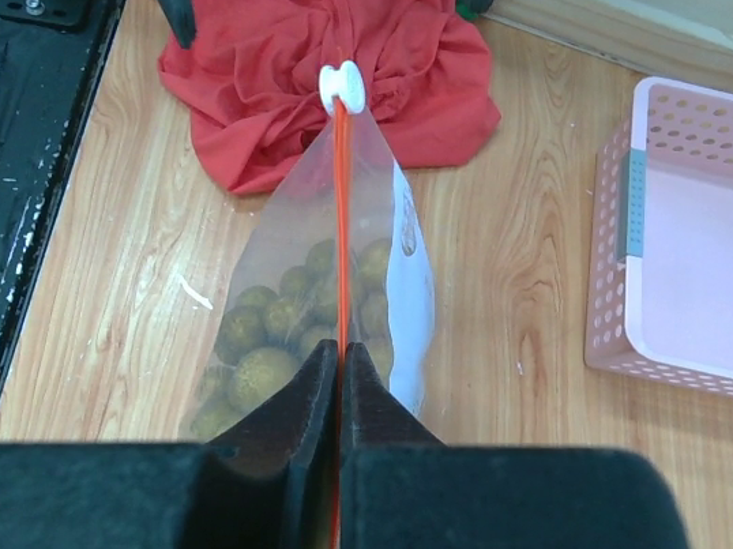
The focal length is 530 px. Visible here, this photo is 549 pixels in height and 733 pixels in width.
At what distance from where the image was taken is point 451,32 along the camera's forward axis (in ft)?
1.369

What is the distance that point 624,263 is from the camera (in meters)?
0.357

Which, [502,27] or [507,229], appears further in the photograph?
[502,27]

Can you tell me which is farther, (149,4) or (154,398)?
(149,4)

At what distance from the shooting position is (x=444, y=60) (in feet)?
1.372

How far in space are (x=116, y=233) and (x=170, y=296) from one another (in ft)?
0.211

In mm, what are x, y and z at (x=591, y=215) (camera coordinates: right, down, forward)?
(186, -48, 438)

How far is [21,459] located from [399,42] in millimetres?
428

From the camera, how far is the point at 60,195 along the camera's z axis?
39.4 cm

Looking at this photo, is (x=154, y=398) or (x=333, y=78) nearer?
(x=333, y=78)

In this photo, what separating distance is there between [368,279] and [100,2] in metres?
0.423

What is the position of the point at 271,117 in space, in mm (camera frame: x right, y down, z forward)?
(-68, -112, 381)

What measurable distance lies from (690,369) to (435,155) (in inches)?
9.18

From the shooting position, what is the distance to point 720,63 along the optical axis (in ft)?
1.493

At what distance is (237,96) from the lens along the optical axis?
0.416 m

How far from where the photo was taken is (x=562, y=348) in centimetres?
39.8

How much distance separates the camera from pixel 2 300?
1.199ft

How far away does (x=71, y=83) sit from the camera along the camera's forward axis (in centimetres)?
42.4

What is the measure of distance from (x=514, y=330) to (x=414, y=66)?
21.9cm

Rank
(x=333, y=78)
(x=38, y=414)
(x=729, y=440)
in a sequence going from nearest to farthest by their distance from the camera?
(x=333, y=78), (x=38, y=414), (x=729, y=440)

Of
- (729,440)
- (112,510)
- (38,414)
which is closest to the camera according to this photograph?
(112,510)

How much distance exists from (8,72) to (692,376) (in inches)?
21.86

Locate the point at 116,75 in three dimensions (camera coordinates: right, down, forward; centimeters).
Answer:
(-20.3, -16.2, 43.0)
